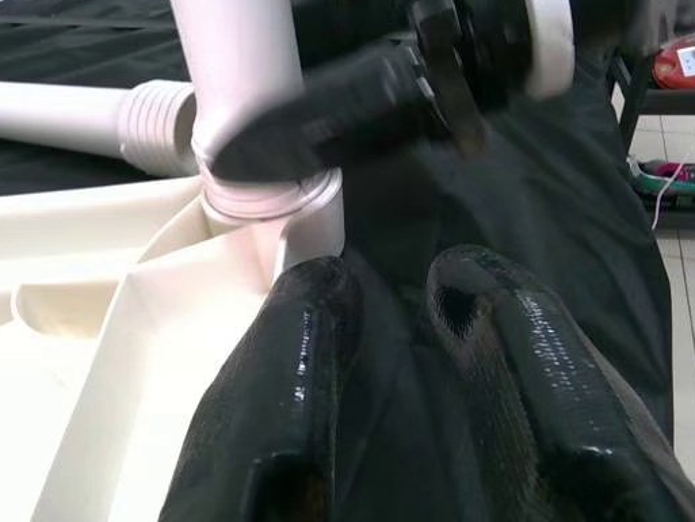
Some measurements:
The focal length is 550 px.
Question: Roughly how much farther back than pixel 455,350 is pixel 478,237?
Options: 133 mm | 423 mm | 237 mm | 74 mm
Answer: 133 mm

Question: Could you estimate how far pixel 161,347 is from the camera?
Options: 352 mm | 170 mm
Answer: 170 mm

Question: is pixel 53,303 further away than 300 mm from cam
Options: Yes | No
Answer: No

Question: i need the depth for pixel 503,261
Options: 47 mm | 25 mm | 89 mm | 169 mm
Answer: 89 mm

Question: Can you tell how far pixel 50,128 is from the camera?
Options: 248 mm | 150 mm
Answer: 248 mm

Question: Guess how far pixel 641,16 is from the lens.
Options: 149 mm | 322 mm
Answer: 149 mm

